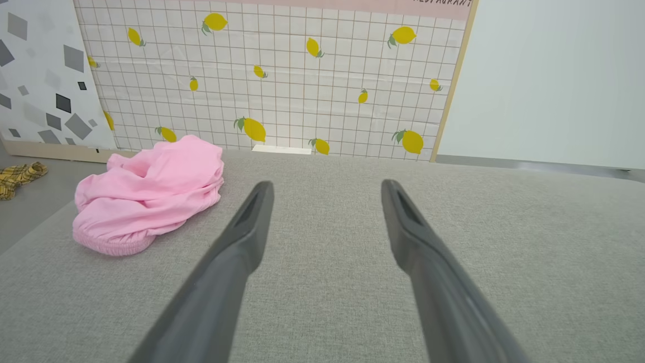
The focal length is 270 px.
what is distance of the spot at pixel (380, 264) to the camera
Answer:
28.4 cm
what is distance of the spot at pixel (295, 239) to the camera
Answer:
30.6 cm
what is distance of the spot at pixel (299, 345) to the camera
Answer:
21.9 cm
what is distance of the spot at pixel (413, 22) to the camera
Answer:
79.5 cm
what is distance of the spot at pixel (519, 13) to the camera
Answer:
86.6 cm
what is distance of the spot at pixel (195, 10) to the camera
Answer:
79.2 cm
